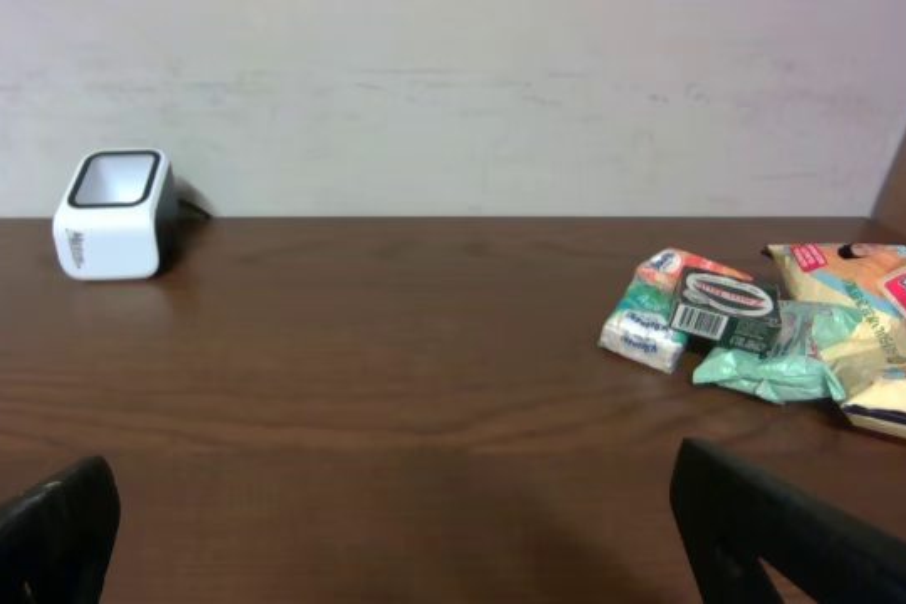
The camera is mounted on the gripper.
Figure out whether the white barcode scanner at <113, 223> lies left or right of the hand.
left
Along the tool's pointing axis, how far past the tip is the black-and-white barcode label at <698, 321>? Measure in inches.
10.2 in
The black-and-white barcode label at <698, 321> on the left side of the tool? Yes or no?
no
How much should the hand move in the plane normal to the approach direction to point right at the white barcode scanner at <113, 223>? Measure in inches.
left by 9.1 in, then down by 2.4 in
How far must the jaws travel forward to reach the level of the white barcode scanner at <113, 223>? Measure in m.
0.373 m
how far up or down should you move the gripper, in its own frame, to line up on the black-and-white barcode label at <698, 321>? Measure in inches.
down by 3.8 in
